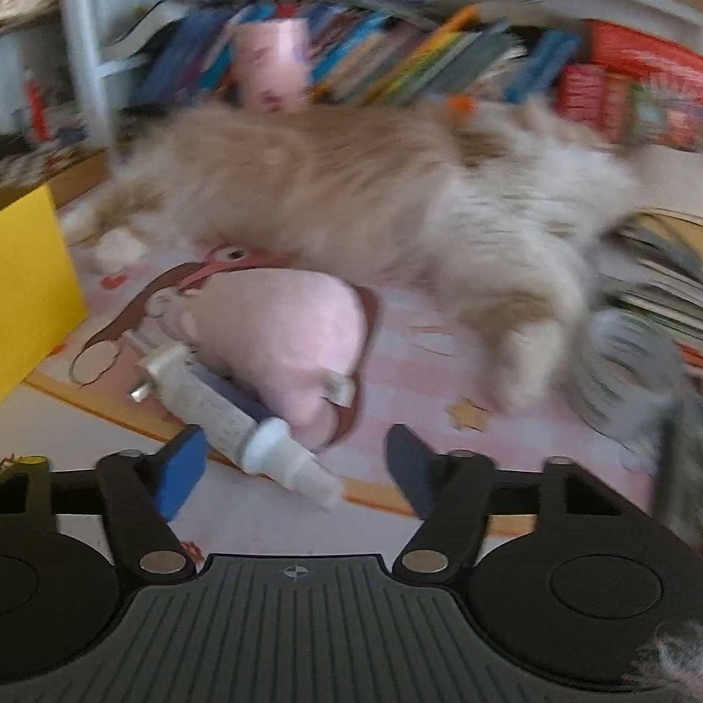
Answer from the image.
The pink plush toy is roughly 7 centimetres across.
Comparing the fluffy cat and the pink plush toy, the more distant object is the fluffy cat.
